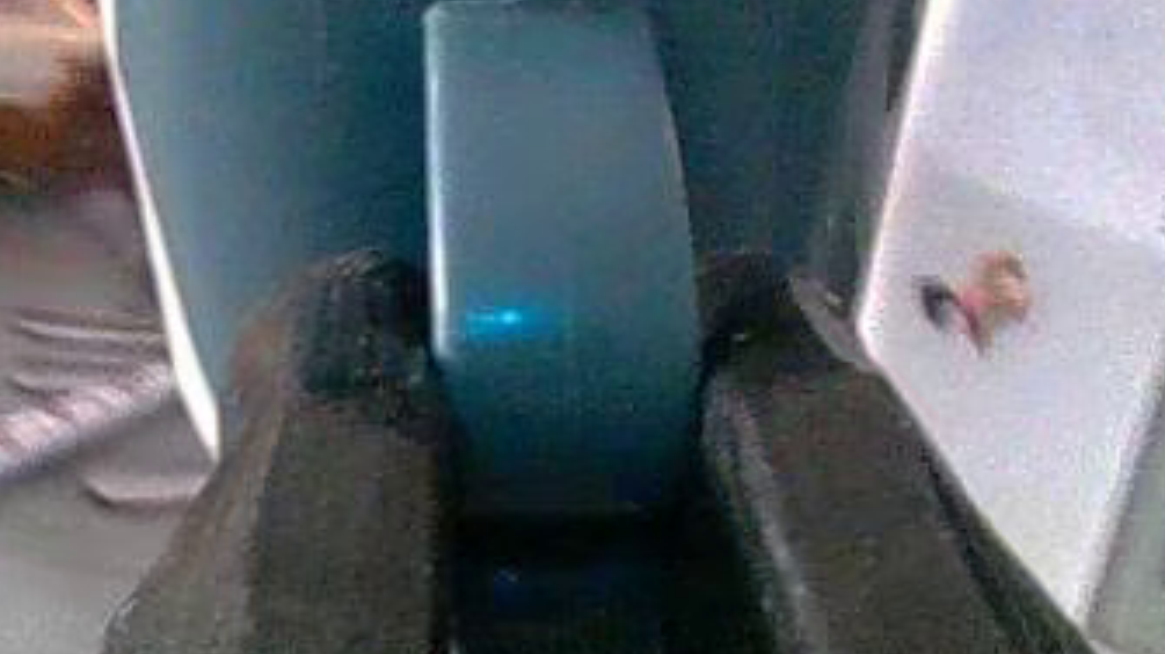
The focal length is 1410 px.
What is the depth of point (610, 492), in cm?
7.8
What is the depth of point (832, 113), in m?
0.116
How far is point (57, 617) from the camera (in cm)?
28.5
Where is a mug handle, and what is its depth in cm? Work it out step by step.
Pixel: (565, 321)
Edge pixels: (433, 261), (690, 254)
Span in the image = sqrt((690 - 433)^2 + (261 - 254)^2) = 257 px
Real span ≈ 1.5 cm
Distance from the camera = focal length * real span / span in the image = 1410 * 1.5 / 257 = 8.2 cm
